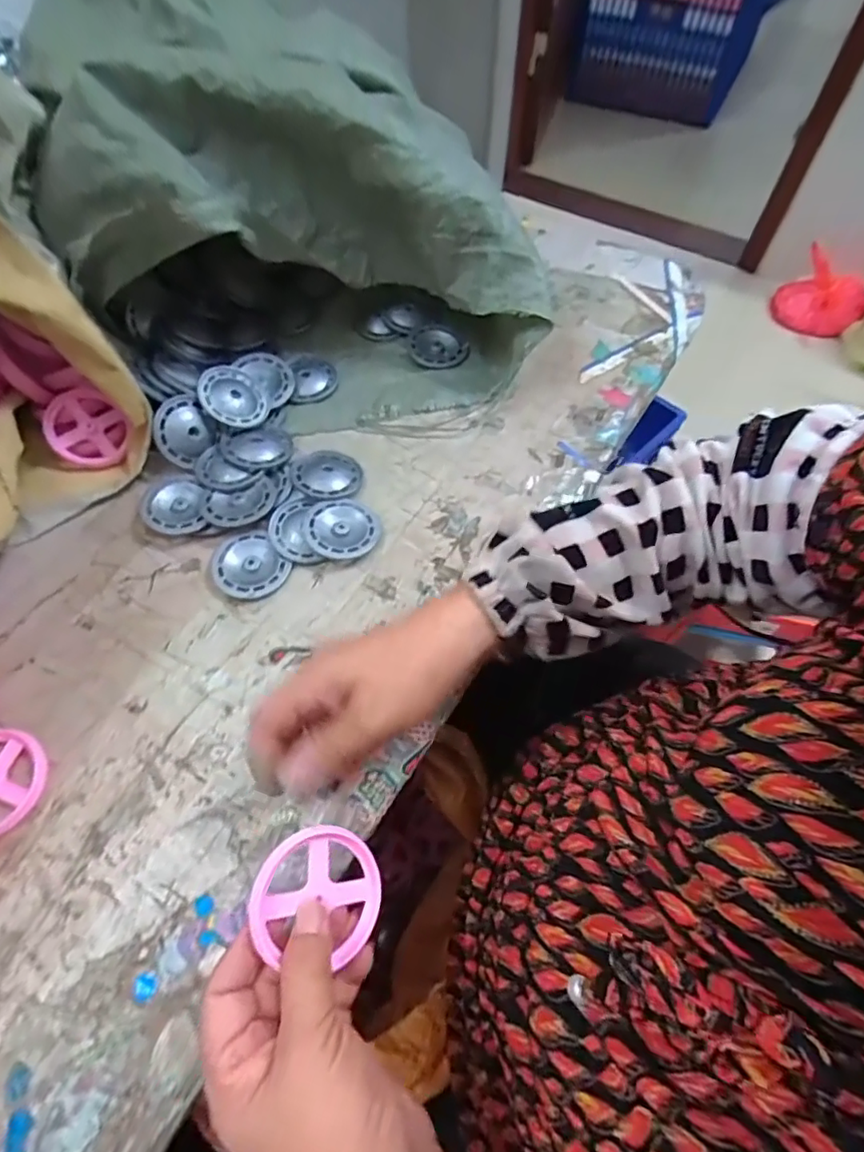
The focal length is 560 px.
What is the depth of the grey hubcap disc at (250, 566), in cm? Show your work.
Edge pixels: (215, 587), (270, 540)
Actual size ≈ 5.4 cm
Size in pixels = sqrt((270 - 215)^2 + (587 - 540)^2) = 72 px
Distance = focal length * actual size / size in pixels = 560 * 5.4 / 72 = 42.0 cm
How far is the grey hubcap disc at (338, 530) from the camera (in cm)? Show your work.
Edge pixels: (303, 529), (381, 529)
Actual size ≈ 5.9 cm
Size in pixels = 381 - 303 = 78 px
Distance = focal length * actual size / size in pixels = 560 * 5.9 / 78 = 42.4 cm
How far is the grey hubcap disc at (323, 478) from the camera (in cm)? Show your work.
Edge pixels: (291, 474), (364, 474)
Actual size ≈ 5.8 cm
Size in pixels = 364 - 291 = 73 px
Distance = focal length * actual size / size in pixels = 560 * 5.8 / 73 = 44.5 cm
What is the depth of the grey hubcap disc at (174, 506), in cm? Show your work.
Edge pixels: (141, 506), (206, 506)
Actual size ≈ 5.0 cm
Size in pixels = 206 - 141 = 65 px
Distance = focal length * actual size / size in pixels = 560 * 5.0 / 65 = 43.1 cm
